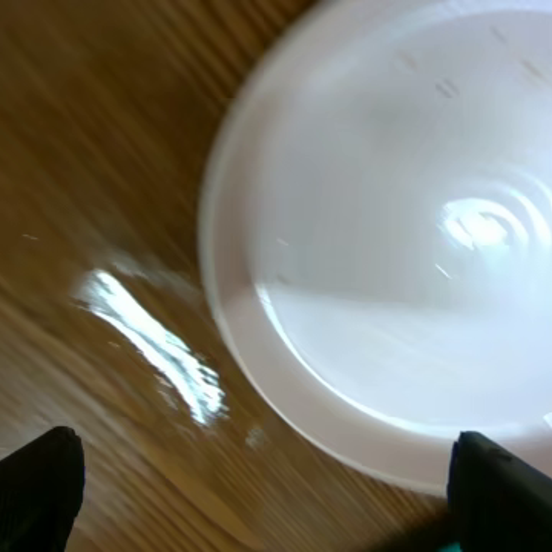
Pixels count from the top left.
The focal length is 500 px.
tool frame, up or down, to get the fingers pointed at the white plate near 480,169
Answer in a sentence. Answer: In gripper coordinates, the vertical direction toward the white plate near 480,169 is up.
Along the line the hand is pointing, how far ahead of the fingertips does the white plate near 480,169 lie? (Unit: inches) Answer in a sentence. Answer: The along-axis distance from the fingertips to the white plate near 480,169 works out to 4.0 inches.
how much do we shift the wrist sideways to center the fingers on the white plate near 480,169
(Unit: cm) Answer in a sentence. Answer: The TCP must translate sideways to align with the white plate near 480,169, by 7.6 centimetres to the right.
